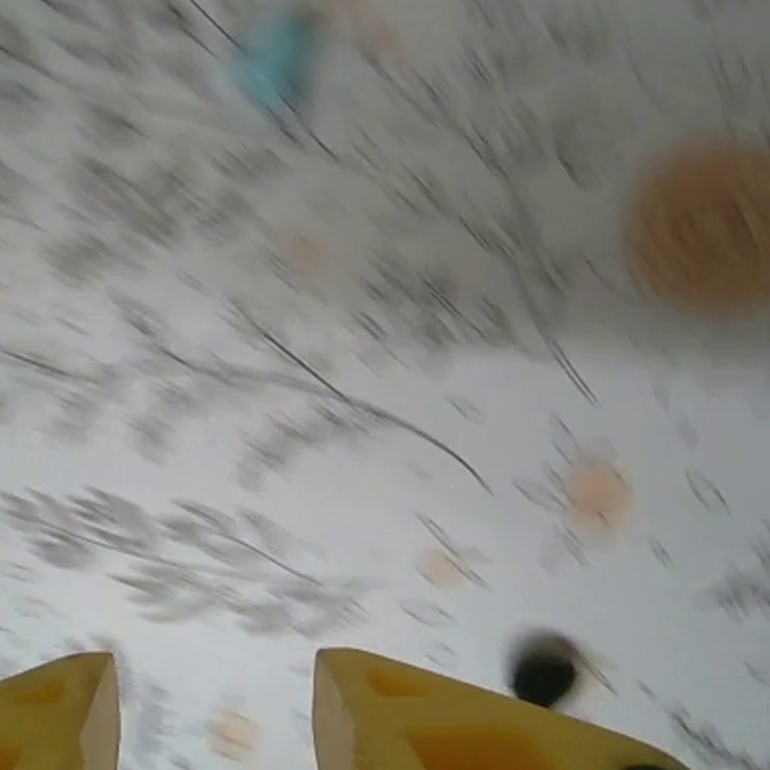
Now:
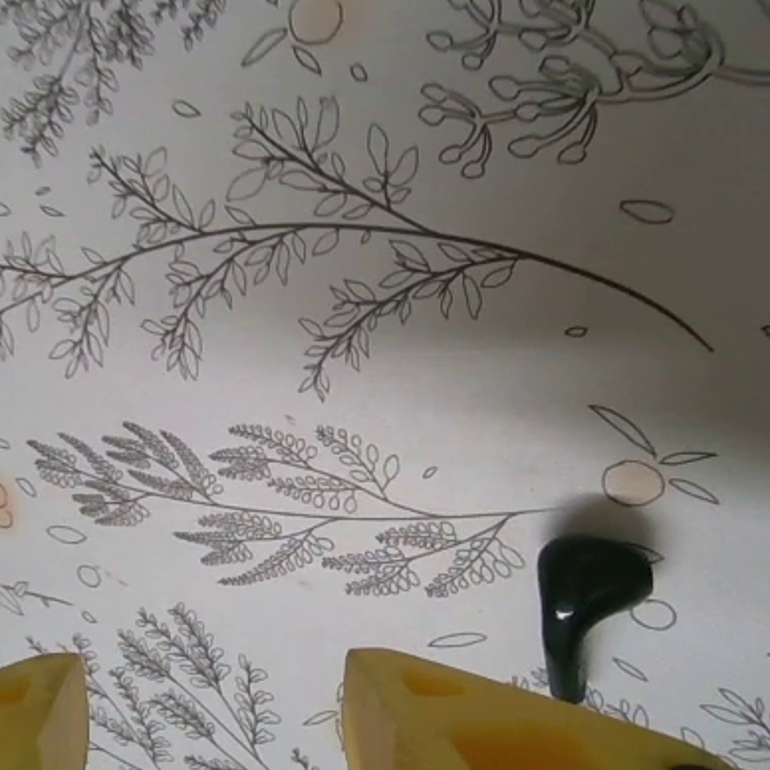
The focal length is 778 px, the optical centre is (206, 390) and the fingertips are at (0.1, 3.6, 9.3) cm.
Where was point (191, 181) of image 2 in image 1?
[188, 332]
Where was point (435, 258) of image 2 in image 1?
[344, 415]
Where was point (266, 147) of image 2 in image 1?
[246, 323]
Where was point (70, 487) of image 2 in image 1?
[30, 533]
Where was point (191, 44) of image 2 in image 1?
[207, 246]
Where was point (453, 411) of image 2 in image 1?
[338, 512]
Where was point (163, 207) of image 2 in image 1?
[163, 344]
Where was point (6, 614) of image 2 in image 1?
out of view
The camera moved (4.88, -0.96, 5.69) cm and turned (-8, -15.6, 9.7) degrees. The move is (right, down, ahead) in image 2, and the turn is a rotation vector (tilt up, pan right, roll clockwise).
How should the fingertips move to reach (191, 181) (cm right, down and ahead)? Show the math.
In image 1: (188, 332)
Lens distortion: small
Corrected for the turn = (188, 332) rotated by (8, 15.6, -9.7) degrees = (385, 203)
Parallax in x = 385 − 191 = 194 px
Pixels from centre = 385 − 206 = 179 px
Depth = (focal length × move right − pixels from centre × move ahead) ÷ parallax = (778 × 4.88 − 179 × 5.69) ÷ 194 = (3796.64 − 1018.51) ÷ 194 = 2778.13 ÷ 194 = 14.3 cm
Right of the camera = (x − centre x) × depth ÷ focal length = (191 − 206) × 14.3 ÷ 778 = -0.3 cm
Down from the camera = (y − centre y) × depth ÷ focal length = (181 − 390) × 14.3 ÷ 778 = -3.8 cm
Offset = (right, down, depth) − fingertips = (-0.3, -3.8, 14.3) − (0.1, 3.6, 9.3) = (-0.4, -7.4, 5.0) cm
If I closed now, would that point be between the fingertips? no
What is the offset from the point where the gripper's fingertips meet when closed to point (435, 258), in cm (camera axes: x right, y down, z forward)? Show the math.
In image 1: (344, 415)
Lens distortion: small
Corrected for the turn = (344, 415) rotated by (8, 15.6, -9.7) degrees = (574, 258)
Parallax in x = 574 − 435 = 139 px
Pixels from centre = 574 − 206 = 368 px
Depth = (focal length × move right − pixels from centre × move ahead) ÷ parallax = (778 × 4.88 − 368 × 5.69) ÷ 139 = (3796.64 − 2093.92) ÷ 139 = 1702.72 ÷ 139 = 12.2 cm
Right of the camera = (x − centre x) × depth ÷ focal length = (435 − 206) × 12.2 ÷ 778 = 3.6 cm
Down from the camera = (y − centre y) × depth ÷ focal length = (258 − 390) × 12.2 ÷ 778 = -2.1 cm
Offset = (right, down, depth) − fingertips = (3.6, -2.1, 12.2) − (0.1, 3.6, 9.3) = (3.5, -5.7, 2.9) cm
If I closed now, would that point be between the fingertips? no
